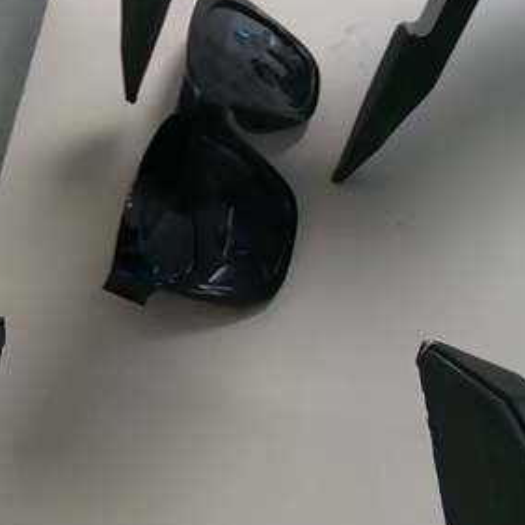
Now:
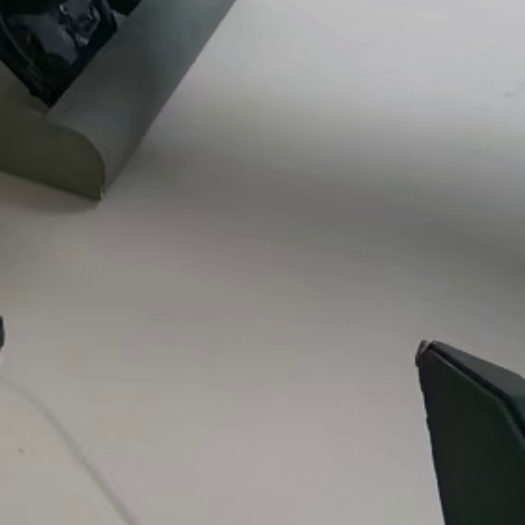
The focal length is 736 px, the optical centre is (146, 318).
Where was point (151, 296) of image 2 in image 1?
[55, 370]
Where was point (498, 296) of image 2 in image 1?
[385, 266]
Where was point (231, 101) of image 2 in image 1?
[72, 128]
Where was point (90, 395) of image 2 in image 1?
[26, 499]
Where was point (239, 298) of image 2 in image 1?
[143, 345]
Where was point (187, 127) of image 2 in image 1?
[36, 170]
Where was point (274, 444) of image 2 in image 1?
[222, 490]
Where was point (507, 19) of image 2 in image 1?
out of view
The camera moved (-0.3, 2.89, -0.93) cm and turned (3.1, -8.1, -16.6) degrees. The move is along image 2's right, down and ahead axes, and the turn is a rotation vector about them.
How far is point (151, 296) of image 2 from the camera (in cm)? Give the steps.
Same point in image 1: (55, 370)
Lens distortion: small
Without the rotation = (55, 370) rotated by (-3.1, 8.1, 16.6) degrees = (141, 396)
Shift in y = 396 - 296 = 100 px
Pixels from centre = 396 - 318 = 78 px
Depth = (focal length * move down - pixels from centre * move ahead) / shift = (736 * 2.89 - 78 * (-0.93)) / 100 = (2127.04 - (-72.54)) / 100 = 2199.58 / 100 = 22.0 cm
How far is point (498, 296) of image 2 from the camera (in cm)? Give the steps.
Same point in image 1: (385, 266)
Lens distortion: small
Without the rotation = (385, 266) rotated by (-3.1, 8.1, 16.6) degrees = (504, 394)
Shift in y = 394 - 296 = 98 px
Pixels from centre = 394 - 318 = 76 px
Depth = (focal length * move down - pixels from centre * move ahead) / shift = (736 * 2.89 - 76 * (-0.93)) / 98 = (2127.04 - (-70.68)) / 98 = 2197.72 / 98 = 22.4 cm
